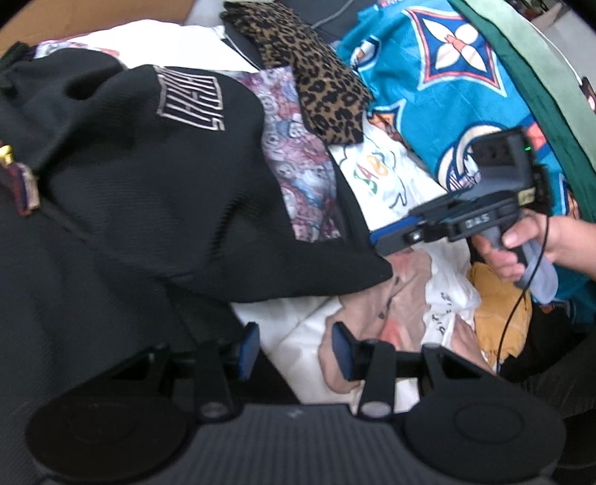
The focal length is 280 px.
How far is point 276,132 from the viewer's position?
28.5 cm

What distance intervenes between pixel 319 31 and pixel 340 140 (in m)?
0.67

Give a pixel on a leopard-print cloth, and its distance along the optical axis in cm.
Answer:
(320,82), 33.6 cm

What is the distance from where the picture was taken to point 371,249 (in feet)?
0.83

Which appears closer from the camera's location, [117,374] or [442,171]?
[117,374]

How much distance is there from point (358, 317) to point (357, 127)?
288 millimetres

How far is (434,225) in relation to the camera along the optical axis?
216 mm

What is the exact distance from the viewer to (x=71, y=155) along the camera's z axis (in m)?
0.14

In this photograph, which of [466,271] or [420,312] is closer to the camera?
[420,312]

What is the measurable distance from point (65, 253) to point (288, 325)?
0.544 feet

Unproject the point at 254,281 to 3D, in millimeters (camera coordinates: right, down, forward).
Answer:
(-28, 13, 178)

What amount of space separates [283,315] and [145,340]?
0.10 meters

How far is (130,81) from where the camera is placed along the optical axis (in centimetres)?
15.8

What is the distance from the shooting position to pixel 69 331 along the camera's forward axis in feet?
0.36

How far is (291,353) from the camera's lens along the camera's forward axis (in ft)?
0.65

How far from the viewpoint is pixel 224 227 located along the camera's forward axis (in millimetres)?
176

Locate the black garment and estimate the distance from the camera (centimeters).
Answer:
(157, 194), 17.1 centimeters

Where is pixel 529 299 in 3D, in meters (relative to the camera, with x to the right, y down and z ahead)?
(0.500, 0.081, 0.432)

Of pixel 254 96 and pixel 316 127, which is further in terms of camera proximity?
pixel 316 127

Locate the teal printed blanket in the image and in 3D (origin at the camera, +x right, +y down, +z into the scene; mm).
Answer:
(447, 86), at (282, -329, 380)
